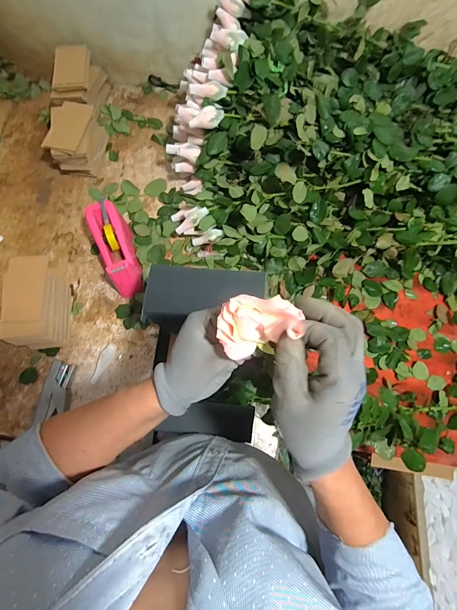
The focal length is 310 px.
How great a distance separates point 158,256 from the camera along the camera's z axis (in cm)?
75.8

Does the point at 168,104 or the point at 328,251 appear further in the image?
the point at 168,104

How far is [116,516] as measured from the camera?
254 mm

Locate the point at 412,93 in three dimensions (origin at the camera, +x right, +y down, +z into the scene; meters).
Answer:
(0.437, -0.502, 0.734)

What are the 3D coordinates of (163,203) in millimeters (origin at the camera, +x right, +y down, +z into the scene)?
(-169, -263, 803)

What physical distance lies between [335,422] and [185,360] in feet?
0.483

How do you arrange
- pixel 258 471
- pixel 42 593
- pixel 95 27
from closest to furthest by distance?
pixel 42 593, pixel 258 471, pixel 95 27

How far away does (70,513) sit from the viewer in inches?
9.57

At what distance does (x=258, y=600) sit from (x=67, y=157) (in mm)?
873

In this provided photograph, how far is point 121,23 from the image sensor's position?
30.62 inches

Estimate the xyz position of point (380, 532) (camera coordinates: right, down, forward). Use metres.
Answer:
(0.143, 0.213, 0.290)

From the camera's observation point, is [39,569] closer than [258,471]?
Yes

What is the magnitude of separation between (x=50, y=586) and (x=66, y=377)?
516 millimetres

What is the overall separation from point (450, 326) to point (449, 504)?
0.755m

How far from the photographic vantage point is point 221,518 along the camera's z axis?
0.879 ft

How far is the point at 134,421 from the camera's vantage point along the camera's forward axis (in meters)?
0.325

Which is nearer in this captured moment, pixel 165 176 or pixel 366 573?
pixel 366 573

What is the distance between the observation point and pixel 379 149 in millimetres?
673

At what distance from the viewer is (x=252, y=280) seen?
0.563m

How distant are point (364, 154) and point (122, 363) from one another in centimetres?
70.4

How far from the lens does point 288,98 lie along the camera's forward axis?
0.694 meters

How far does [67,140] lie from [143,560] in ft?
2.881

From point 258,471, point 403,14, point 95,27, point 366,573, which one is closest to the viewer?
point 366,573
